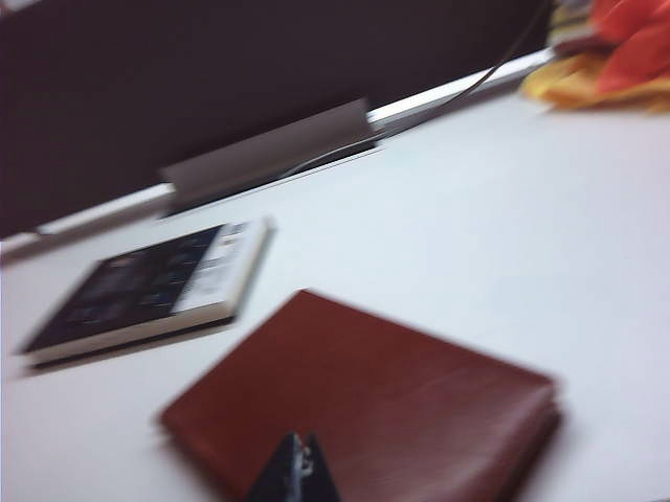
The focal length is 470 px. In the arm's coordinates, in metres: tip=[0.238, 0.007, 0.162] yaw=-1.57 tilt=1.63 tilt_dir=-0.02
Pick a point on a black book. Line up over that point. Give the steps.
Black book: at (148, 288)
Going straight down, the gripper lands: below the image
Error right in the image ~ -0.260 m
Error up in the image ~ 0.352 m
Image right, in the arm's axes = (cos(yaw), sin(yaw)) = (cos(-1.57), sin(-1.57)) = (0.001, -1.000)
Image up, in the arm's axes = (-sin(yaw), cos(yaw)) = (1.000, 0.001)
Move = error right * image right + error up * image up = -0.260 * (0.001, -1.000) + 0.352 * (1.000, 0.001) = (0.352, 0.260) m
Goal = tip + move = (0.238, 0.007) + (0.352, 0.260) = (0.590, 0.267) m
Distance to move = sqrt(0.352**2 + 0.260**2) = 0.438 m
Already lined up (within 0.02 m)? 0.438 >= 0.02, so no
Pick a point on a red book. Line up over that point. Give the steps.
Red book: at (366, 403)
Going straight down, the gripper lands: below the image
Error right in the image ~ -0.028 m
Error up in the image ~ 0.129 m
Image right, in the arm's axes = (cos(yaw), sin(yaw)) = (cos(-1.57), sin(-1.57)) = (0.001, -1.000)
Image up, in the arm's axes = (-sin(yaw), cos(yaw)) = (1.000, 0.001)
Move = error right * image right + error up * image up = -0.028 * (0.001, -1.000) + 0.129 * (1.000, 0.001) = (0.129, 0.028) m
Goal = tip + move = (0.238, 0.007) + (0.129, 0.028) = (0.367, 0.035) m
Distance to move = sqrt(0.129**2 + 0.028**2) = 0.132 m
Already lined up (within 0.02 m)? 0.132 >= 0.02, so no
